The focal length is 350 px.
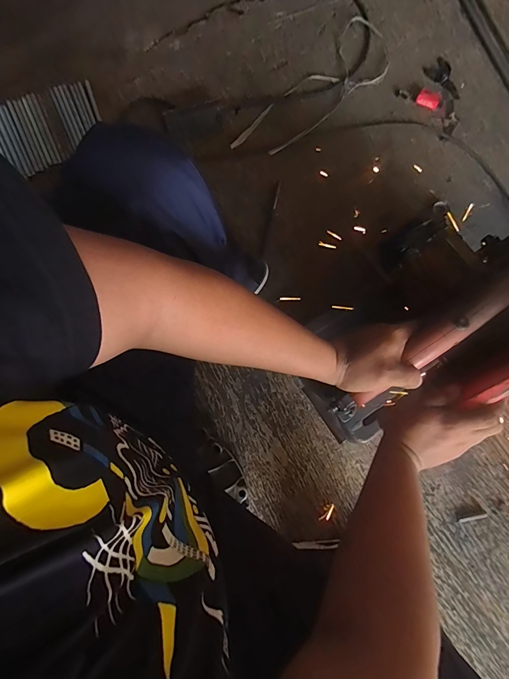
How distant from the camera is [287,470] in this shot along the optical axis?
709 mm

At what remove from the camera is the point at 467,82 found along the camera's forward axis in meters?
0.87

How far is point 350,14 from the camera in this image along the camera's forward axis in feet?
2.94

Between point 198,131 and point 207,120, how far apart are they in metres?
0.04

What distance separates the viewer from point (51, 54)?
3.047ft

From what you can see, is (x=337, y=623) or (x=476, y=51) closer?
(x=337, y=623)

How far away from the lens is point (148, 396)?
0.43m

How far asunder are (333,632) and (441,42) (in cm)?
123.5

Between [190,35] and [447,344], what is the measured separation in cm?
100.8

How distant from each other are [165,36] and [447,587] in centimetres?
139.6

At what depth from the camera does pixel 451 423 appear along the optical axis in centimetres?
39.2

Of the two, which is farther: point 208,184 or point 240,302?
point 208,184

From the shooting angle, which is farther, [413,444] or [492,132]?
[492,132]

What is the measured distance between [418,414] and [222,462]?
15.21 inches

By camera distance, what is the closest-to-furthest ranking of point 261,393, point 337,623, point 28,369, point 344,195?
1. point 28,369
2. point 337,623
3. point 261,393
4. point 344,195

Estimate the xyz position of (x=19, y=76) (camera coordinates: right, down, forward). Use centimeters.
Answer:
(-65.5, -73.5, 97.0)

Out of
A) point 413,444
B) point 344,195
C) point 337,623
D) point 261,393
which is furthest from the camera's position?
point 344,195

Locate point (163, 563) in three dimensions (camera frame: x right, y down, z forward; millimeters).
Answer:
(-57, 140, 218)

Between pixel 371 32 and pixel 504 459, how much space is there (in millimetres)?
1067

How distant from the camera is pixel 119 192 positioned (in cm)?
29.6

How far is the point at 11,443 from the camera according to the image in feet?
0.48

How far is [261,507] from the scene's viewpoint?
69.5cm

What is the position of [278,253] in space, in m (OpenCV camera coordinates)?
(0.057, -0.206, 0.831)
